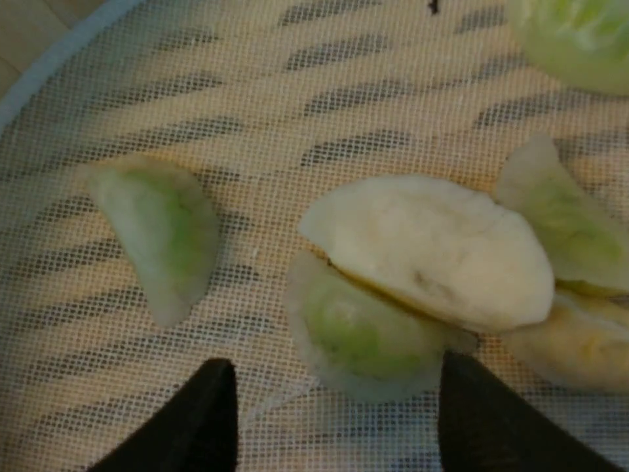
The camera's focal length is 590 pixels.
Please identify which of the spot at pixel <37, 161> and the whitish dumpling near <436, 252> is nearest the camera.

The whitish dumpling near <436, 252>.

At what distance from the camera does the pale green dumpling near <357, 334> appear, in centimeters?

I'd say 13.3 centimeters.

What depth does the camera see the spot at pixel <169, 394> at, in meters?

Around 0.148 meters.

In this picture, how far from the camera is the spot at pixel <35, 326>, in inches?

Around 6.0 inches.

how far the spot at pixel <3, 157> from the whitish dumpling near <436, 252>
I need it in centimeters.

Around 11.4 centimeters, point to point.

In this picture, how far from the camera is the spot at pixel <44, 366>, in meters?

Depth: 0.151 meters.

